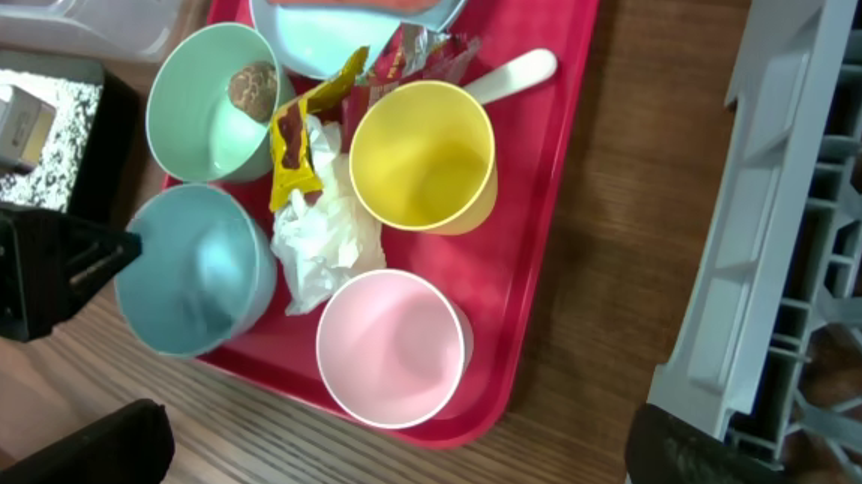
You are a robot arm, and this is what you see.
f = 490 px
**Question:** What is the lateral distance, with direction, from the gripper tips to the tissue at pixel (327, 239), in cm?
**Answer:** 4.1 centimetres left

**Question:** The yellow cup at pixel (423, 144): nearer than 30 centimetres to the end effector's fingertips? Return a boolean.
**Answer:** true

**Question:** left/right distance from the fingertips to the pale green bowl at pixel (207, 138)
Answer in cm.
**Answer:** 15.5 centimetres left

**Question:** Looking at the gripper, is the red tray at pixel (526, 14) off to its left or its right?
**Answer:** right

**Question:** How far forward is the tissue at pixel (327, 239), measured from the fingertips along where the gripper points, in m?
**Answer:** ~0.197 metres

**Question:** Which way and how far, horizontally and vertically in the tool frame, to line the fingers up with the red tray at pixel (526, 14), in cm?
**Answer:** 8.6 centimetres right, 7.9 centimetres up

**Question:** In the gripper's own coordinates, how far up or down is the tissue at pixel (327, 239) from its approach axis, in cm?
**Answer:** 4.6 centimetres down

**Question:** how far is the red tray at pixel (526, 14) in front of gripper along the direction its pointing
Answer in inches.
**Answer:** ~11.2 inches

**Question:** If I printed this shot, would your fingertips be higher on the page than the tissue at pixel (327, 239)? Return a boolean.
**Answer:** false

